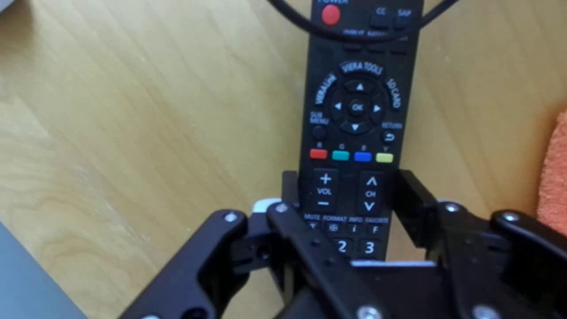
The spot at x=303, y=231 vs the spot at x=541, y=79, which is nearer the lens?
The spot at x=303, y=231
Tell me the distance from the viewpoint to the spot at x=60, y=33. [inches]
Roughly 7.0 in
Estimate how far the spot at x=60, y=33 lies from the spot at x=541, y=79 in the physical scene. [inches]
Roughly 10.4 in
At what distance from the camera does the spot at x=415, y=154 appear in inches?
Roughly 7.5 in
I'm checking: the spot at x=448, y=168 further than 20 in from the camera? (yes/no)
No
